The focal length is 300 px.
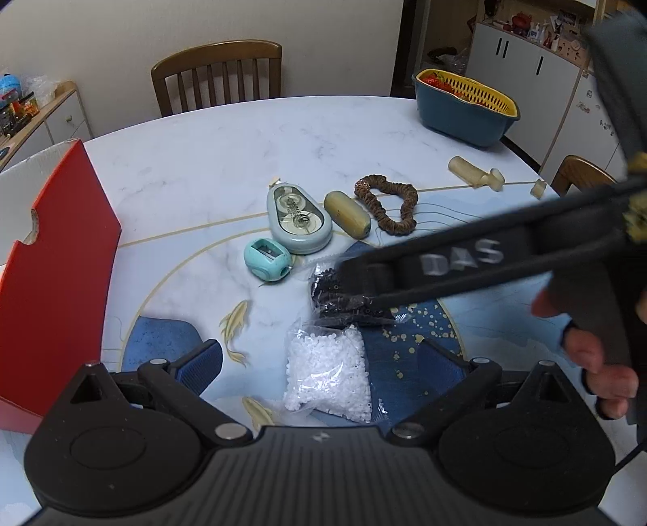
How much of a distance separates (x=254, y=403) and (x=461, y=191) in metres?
0.30

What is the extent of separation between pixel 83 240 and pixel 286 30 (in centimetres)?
107.0

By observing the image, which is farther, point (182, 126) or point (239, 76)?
point (239, 76)

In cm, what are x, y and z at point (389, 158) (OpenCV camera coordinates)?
(8.5, -13.6, 34.8)

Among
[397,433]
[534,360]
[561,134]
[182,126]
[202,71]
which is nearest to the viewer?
[397,433]

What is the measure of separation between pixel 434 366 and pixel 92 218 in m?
0.27

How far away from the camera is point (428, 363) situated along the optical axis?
12.6cm

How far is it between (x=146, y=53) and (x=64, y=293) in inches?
41.44

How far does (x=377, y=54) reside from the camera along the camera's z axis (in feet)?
3.30

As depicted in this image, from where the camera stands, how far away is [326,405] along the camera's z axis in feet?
0.53

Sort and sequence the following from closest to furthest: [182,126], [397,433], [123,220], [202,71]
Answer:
[397,433]
[123,220]
[182,126]
[202,71]

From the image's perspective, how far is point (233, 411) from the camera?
16.7cm

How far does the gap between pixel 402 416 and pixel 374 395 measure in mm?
23

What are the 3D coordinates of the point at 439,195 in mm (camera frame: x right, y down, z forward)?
(132, -82, 310)

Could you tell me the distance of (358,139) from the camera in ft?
1.23

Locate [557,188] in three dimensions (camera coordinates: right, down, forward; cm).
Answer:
(52.0, -17.7, 49.5)

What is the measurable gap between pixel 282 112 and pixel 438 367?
429 millimetres

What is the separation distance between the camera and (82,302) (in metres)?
0.17

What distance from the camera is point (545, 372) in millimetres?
72

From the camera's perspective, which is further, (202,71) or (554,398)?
(202,71)

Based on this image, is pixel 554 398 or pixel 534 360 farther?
pixel 534 360

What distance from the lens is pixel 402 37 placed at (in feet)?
7.27

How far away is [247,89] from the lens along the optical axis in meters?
0.95
